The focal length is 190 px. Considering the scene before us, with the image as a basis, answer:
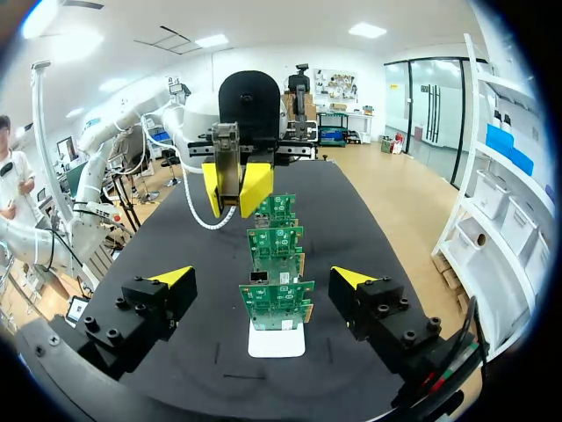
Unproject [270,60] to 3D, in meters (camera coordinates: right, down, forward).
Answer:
(0.029, -3.143, 3.124)

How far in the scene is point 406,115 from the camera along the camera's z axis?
9.999 ft

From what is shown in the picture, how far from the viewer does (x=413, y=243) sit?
3.980 feet

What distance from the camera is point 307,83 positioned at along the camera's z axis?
1832 mm

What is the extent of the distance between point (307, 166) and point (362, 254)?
0.499 metres

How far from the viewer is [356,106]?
3.609 metres

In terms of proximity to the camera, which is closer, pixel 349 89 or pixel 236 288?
pixel 236 288

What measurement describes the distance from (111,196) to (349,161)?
4.377m

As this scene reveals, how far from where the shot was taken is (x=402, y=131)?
10.818 ft

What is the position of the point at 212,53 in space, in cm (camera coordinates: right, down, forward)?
(-130.1, -343.8, 299.3)

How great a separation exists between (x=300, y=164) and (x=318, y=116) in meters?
3.487

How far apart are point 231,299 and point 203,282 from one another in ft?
0.228

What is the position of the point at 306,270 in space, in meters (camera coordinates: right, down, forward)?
(0.068, 0.122, 0.327)

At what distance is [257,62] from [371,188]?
3.435 m

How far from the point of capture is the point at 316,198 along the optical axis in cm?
54.0

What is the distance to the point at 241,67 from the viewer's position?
3195 mm

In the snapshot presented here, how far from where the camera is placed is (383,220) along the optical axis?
1.527m

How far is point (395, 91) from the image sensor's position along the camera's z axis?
3.080 m

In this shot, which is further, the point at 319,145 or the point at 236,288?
the point at 319,145

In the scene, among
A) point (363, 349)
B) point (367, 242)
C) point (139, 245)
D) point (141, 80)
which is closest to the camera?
point (363, 349)

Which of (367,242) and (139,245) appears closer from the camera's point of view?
(367,242)

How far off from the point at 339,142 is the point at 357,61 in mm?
2244

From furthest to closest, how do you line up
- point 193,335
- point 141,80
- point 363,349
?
point 141,80 > point 193,335 > point 363,349
